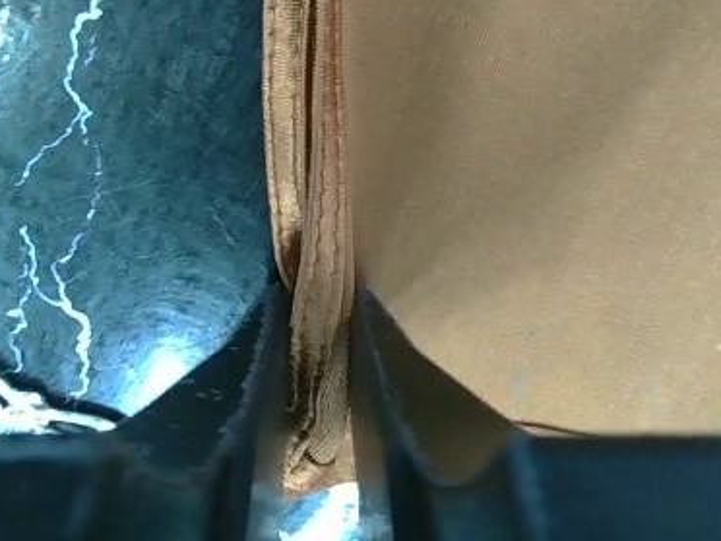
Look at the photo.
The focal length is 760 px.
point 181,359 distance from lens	15.8 cm.
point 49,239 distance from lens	14.1 cm.
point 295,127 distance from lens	12.6 cm.
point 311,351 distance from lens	13.6 cm.
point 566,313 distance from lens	15.4 cm.
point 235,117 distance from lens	13.0 cm.
